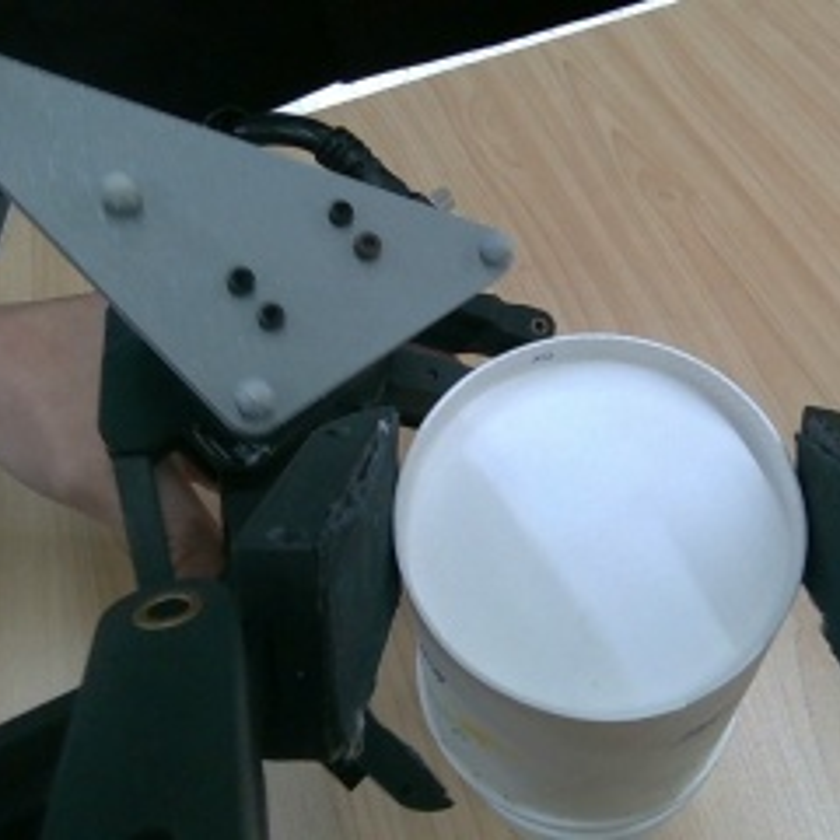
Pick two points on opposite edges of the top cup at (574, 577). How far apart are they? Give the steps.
True span ~ 4.5 cm
Edge pixels: (396, 492), (757, 664)
Apparent span = sqrt((757 - 396)**2 + (664 - 492)**2) = 400 px
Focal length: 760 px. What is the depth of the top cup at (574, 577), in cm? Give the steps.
Distance from the camera = focal length * true span / apparent span = 760 * 4.5 / 400 = 8.6 cm
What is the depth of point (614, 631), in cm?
8.4
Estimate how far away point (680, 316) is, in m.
0.362
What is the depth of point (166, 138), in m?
0.126
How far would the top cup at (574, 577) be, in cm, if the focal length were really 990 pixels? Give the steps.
Distance from the camera = focal length * true span / apparent span = 990 * 4.5 / 400 = 11.1 cm
